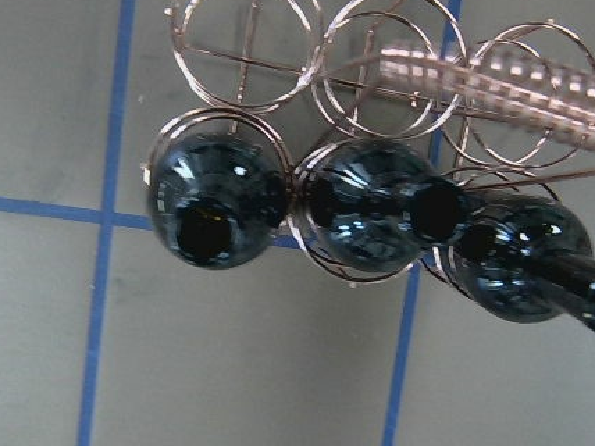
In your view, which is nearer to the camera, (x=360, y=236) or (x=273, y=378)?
(x=360, y=236)

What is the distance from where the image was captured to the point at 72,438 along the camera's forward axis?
1.639 feet

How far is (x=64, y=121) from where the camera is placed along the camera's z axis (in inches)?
18.78

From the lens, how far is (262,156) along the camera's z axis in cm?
32.6

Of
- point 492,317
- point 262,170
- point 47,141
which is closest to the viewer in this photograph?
point 262,170

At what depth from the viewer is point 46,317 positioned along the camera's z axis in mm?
489

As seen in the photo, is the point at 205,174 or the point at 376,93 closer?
the point at 205,174

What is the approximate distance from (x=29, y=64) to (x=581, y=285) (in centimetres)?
39.8

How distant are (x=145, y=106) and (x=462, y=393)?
337mm

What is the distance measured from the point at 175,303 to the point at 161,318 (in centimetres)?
1.6

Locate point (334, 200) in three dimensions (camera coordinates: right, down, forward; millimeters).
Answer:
(19, -11, 332)

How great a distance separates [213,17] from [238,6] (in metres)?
0.02

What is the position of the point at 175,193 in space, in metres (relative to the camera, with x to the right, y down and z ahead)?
(-0.061, -0.015, 0.327)

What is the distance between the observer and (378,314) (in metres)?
0.51

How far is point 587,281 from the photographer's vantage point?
27.0cm

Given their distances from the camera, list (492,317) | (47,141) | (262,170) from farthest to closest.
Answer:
(492,317)
(47,141)
(262,170)

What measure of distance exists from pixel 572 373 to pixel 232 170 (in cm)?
36.7

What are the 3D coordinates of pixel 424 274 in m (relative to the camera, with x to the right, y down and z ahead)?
(0.101, 0.041, 0.507)

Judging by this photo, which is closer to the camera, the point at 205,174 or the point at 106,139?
the point at 205,174

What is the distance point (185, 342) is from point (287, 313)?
8.1 cm

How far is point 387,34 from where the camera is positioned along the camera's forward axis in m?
0.49

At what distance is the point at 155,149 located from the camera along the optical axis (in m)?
0.48

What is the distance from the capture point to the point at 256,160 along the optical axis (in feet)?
1.05
